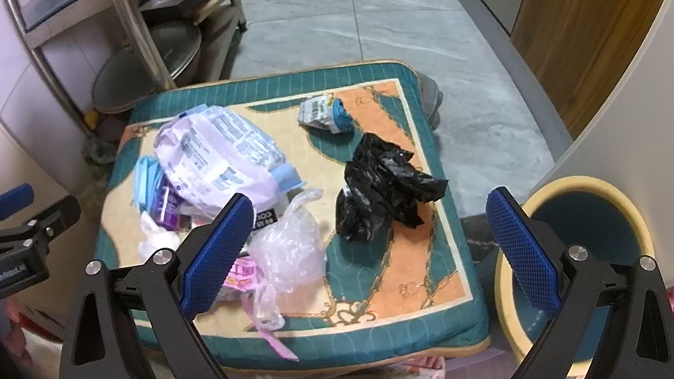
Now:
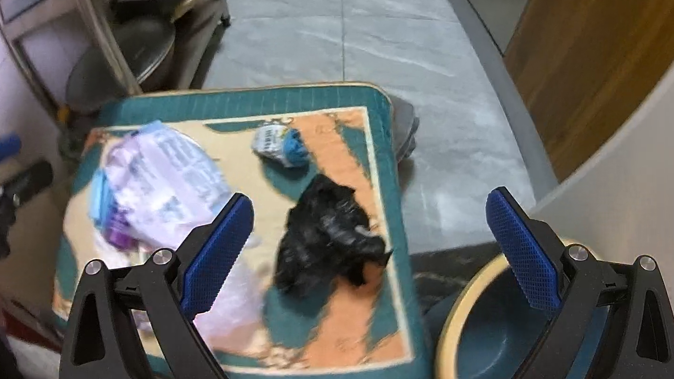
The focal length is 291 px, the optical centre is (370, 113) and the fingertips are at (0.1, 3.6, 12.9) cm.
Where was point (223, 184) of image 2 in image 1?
[277, 151]
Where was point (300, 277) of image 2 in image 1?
[361, 224]
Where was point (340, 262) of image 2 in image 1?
[397, 207]
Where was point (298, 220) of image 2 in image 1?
[356, 170]
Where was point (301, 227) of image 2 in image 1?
[360, 176]
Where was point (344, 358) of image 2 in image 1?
[408, 304]
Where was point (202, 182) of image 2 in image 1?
[257, 151]
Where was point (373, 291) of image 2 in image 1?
[428, 235]
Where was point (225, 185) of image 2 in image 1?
[280, 152]
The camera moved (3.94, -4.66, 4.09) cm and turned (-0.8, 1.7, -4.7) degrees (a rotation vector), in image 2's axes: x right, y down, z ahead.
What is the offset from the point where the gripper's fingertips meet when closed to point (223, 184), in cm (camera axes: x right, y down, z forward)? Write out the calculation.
Match in image 1: (277, 151)
Lens distortion: too large to triangulate
Depth ≈ 27.3 cm
Right of the camera ≈ -15.6 cm
Down from the camera ≈ 7.6 cm
From the fingertips = (right, down, depth) - fingertips = (-15.6, 7.6, 27.3) - (0.1, 3.6, 12.9) = (-15.7, 4.0, 14.4) cm
Would closing now pinch that exact spot? no
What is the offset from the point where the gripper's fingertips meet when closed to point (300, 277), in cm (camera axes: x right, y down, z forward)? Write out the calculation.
Match in image 1: (361, 224)
Lens distortion: too large to triangulate
Depth ≈ 22.6 cm
Right of the camera ≈ -6.3 cm
Down from the camera ≈ 14.8 cm
From the fingertips = (right, down, depth) - fingertips = (-6.3, 14.8, 22.6) - (0.1, 3.6, 12.9) = (-6.4, 11.2, 9.7) cm
Would closing now pinch that exact spot? no
